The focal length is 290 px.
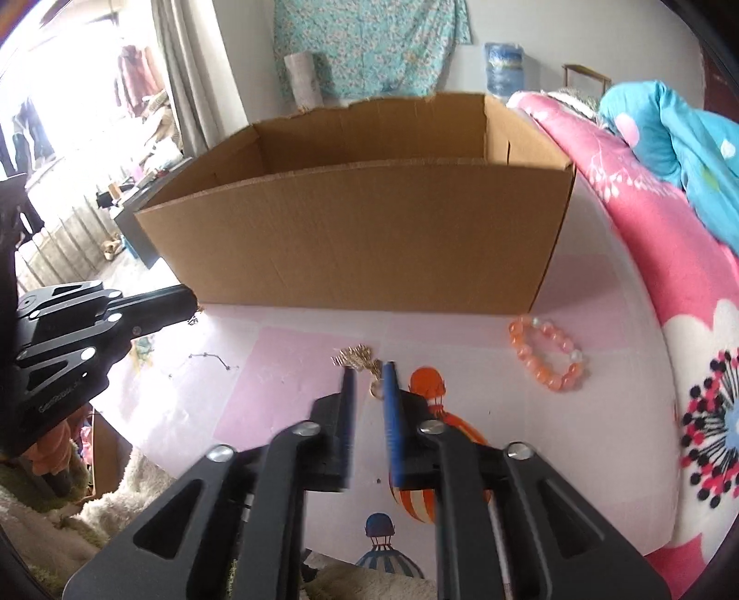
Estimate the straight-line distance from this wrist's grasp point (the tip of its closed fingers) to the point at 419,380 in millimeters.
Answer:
49

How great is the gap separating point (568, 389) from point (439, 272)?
0.111m

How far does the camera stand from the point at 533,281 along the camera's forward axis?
0.151 metres

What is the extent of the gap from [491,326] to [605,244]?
162 millimetres

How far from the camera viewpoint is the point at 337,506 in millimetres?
124

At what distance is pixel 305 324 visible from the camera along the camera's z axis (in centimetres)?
21.0

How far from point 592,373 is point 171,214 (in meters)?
0.303

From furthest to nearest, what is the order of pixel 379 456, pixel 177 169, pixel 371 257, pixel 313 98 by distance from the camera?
pixel 313 98, pixel 177 169, pixel 371 257, pixel 379 456

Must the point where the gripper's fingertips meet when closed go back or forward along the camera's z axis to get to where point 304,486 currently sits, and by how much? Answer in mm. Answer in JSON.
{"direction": "back", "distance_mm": 65}

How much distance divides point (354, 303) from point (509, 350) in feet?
0.366

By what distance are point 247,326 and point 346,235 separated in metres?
0.124

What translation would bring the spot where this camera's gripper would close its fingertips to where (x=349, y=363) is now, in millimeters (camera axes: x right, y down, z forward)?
(-12, 1, 53)

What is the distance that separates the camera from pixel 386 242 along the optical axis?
0.493 ft

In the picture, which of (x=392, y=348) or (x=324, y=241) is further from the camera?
(x=392, y=348)

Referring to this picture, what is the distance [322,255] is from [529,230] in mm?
118

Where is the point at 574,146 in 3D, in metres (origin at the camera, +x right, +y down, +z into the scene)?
(0.361, -0.276, 0.332)

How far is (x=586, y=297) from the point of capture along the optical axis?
171 millimetres

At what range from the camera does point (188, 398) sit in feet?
0.595

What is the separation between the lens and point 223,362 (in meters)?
0.199

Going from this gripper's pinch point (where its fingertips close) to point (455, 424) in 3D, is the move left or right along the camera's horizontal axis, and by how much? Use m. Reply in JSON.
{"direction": "right", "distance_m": 0.049}

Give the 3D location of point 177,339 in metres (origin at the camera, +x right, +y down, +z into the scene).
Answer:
(-0.178, 0.032, 0.224)

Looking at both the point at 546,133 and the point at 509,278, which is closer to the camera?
the point at 509,278

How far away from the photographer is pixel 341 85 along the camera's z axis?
5.103ft

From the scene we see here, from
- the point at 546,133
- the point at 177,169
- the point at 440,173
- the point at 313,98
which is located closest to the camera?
the point at 440,173

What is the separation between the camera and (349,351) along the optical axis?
0.188 m

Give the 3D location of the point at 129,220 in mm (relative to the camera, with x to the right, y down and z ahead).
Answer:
(-1182, -427, 999)

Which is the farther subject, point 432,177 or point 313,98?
point 313,98
